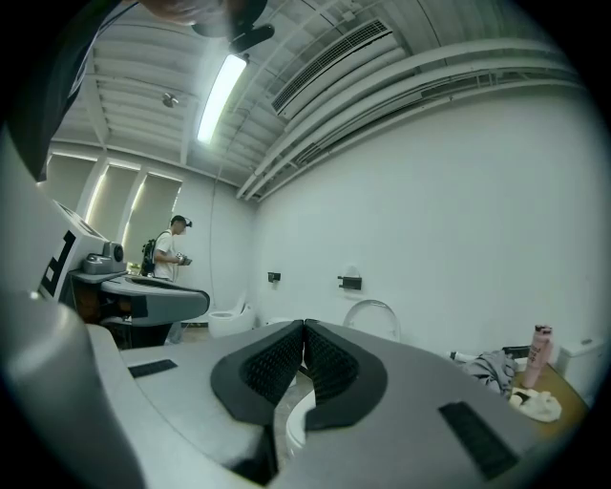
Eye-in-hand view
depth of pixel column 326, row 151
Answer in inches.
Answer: Roughly 67.1 inches
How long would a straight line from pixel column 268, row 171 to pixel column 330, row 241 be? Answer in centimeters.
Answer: Roughly 164.3 centimeters
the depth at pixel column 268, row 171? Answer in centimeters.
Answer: Roughly 220.6 centimeters
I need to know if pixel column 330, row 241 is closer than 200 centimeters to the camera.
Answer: Yes
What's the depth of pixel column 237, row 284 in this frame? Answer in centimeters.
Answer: Roughly 265.0 centimeters
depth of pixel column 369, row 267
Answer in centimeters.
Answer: Roughly 109.7 centimeters
